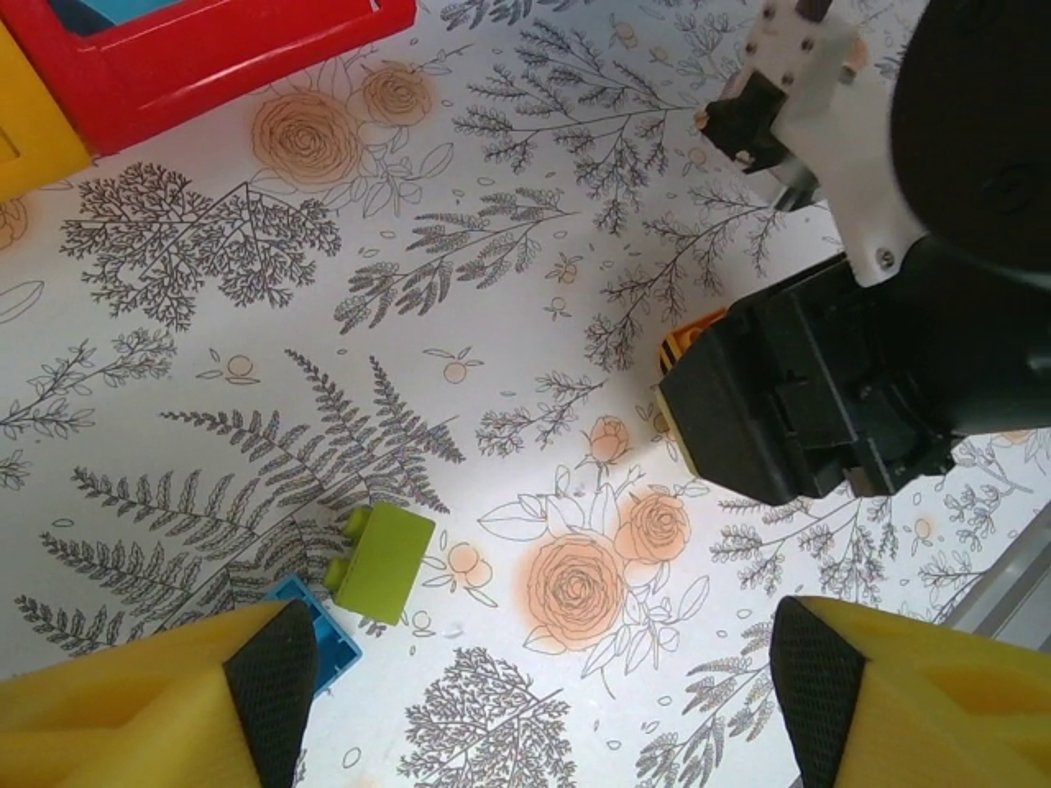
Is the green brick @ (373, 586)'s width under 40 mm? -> Yes.
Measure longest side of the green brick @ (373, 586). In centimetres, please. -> 3.1 cm.
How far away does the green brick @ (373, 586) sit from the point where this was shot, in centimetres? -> 18.2 cm.
